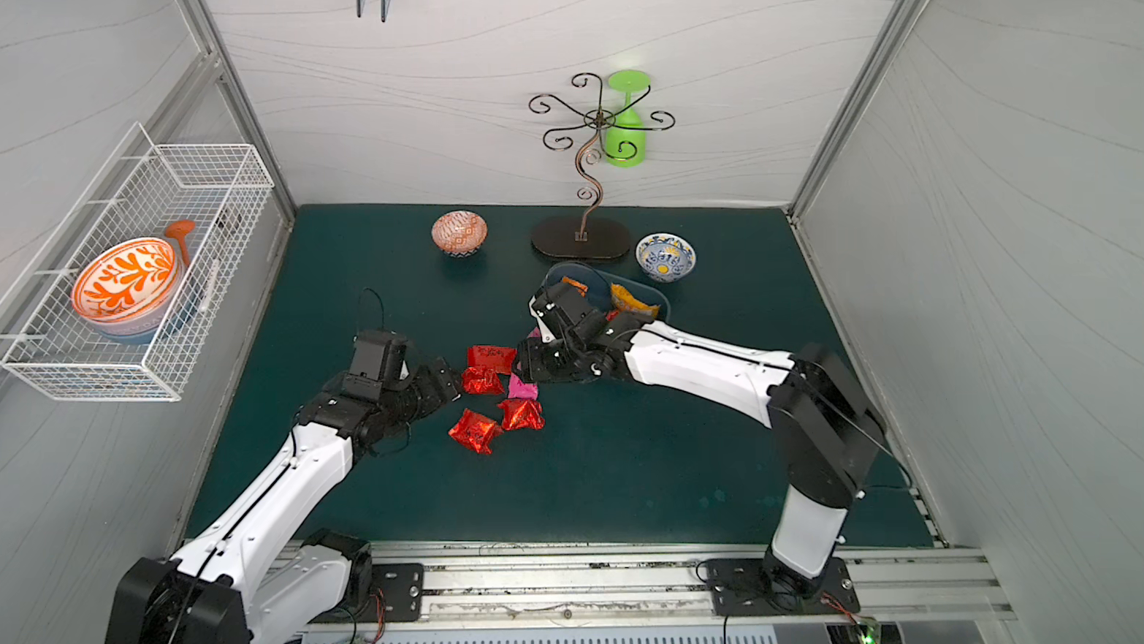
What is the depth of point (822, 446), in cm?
47.4
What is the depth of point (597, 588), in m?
0.768
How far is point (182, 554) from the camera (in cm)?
43.0
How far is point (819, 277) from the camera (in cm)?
118.3
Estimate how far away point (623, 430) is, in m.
0.891
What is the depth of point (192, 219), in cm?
78.4
